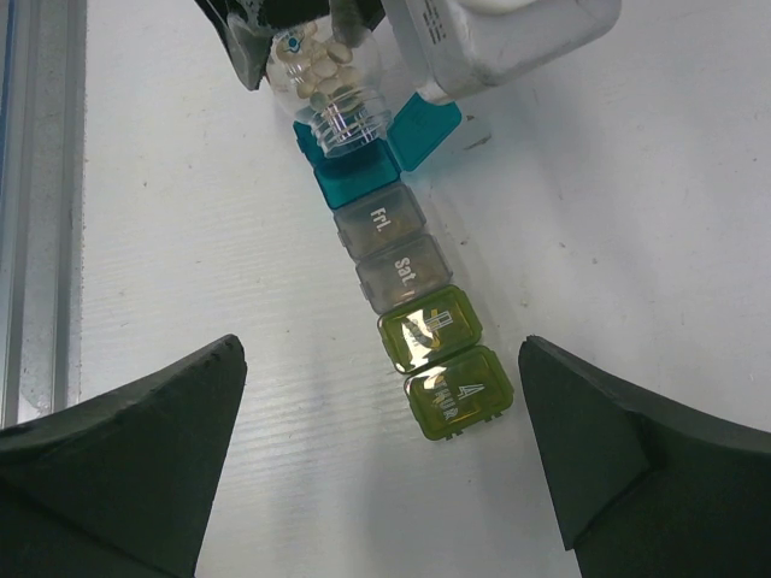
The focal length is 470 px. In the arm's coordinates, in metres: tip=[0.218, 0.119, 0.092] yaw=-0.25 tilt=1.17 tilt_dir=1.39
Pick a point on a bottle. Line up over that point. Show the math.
Bottle: pixel (325, 81)
Going straight down, the gripper lands at: (402, 367)
Gap right in the image ≈ -0.027 m
Gap up in the image ≈ 0.114 m
Image right, in the arm's axes = (cos(yaw), sin(yaw)) = (cos(-0.25), sin(-0.25)) = (0.969, -0.247)
Image up, in the arm's axes = (-sin(yaw), cos(yaw)) = (0.247, 0.969)
Move = gap right * image right + gap up * image up = -0.027 * (0.969, -0.247) + 0.114 * (0.247, 0.969) = (0.002, 0.117) m
Target = tip + move = (0.218, 0.119) + (0.002, 0.117) = (0.220, 0.236) m
Length of the move = sqrt(0.002^2 + 0.117^2) = 0.117 m
Lined up before moving (within 0.02 m)? 0.117 >= 0.02, so no
